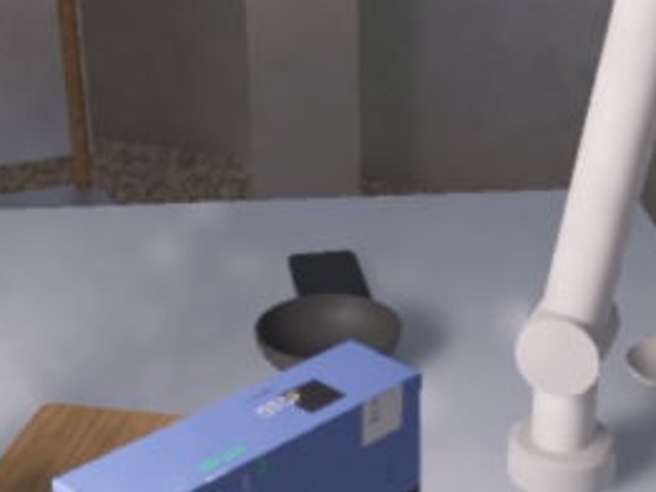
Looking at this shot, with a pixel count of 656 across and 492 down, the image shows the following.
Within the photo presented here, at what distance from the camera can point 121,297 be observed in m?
1.416

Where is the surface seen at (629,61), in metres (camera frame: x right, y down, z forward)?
(0.198, -0.122, 0.939)

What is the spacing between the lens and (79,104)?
2356 mm

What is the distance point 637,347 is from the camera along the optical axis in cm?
126.6

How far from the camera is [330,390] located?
2.415 ft

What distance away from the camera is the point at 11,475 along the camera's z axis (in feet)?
3.730

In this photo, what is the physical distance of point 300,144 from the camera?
9.488ft

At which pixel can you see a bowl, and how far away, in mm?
(325, 327), 1318 mm

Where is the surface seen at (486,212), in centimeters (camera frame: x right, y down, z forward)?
(17.5, -3.8, 159.0)

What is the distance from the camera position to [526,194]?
1634mm

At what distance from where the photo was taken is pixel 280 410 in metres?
0.719
